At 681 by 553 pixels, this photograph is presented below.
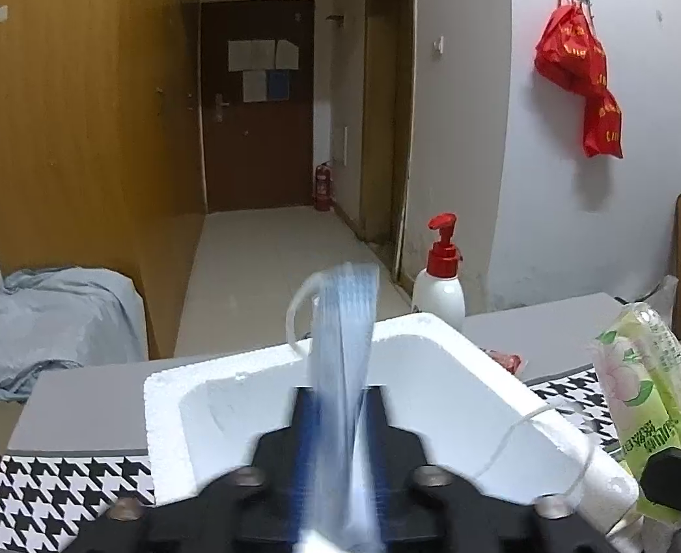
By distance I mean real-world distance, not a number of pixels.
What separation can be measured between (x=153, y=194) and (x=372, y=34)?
1831mm

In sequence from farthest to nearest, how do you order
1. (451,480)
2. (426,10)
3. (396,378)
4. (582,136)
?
(426,10), (582,136), (396,378), (451,480)

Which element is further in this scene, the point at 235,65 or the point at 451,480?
the point at 235,65

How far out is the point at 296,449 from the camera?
87mm

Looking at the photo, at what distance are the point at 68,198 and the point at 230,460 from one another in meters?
1.26

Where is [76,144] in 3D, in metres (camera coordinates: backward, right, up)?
(-1.022, -0.832, 0.429)

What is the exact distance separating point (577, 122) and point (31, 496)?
5.875 ft

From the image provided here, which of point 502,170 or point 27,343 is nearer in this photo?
point 27,343

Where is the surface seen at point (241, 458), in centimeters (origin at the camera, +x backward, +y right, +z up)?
(-21.3, -5.8, -10.7)

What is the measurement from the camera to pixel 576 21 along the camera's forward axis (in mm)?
1037

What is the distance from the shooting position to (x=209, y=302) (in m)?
2.14

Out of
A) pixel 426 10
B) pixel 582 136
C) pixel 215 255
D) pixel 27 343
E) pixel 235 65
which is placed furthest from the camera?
pixel 235 65

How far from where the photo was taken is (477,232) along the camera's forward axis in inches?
60.07

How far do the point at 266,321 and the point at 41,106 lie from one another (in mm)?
1435

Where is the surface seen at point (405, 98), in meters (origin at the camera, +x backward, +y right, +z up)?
(-2.066, 0.361, 0.996)

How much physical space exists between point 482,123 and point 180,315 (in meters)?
1.69

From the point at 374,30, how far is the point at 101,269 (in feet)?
7.41

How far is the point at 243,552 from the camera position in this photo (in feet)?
0.20

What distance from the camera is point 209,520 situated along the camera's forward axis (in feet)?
0.20

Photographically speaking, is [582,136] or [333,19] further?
[333,19]

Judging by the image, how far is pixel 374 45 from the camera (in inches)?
94.26

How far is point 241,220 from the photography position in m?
3.49

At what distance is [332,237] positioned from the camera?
3111mm
